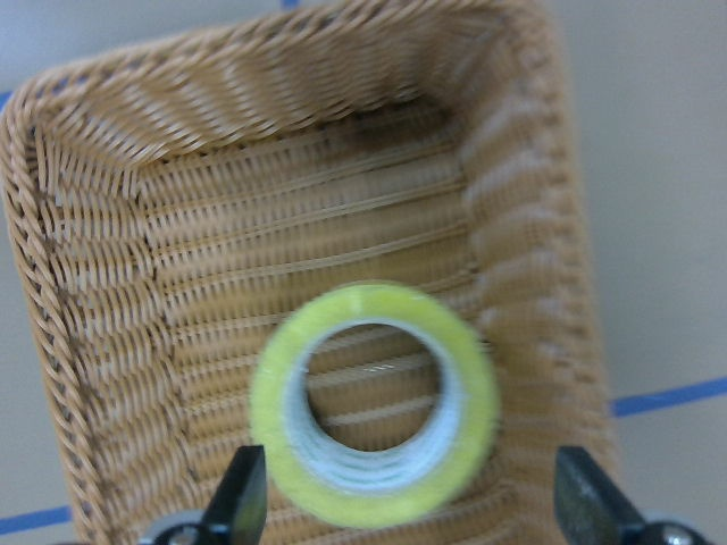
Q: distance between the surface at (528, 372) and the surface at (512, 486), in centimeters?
Roughly 8.2cm.
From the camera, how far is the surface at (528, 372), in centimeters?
I'd estimate 27.7cm.
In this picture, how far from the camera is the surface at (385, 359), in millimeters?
About 311mm from the camera.
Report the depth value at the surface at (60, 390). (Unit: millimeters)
It's roughly 242mm from the lens.
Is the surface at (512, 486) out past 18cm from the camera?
Yes.
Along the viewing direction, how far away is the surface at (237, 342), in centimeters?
Close to 30.5cm.
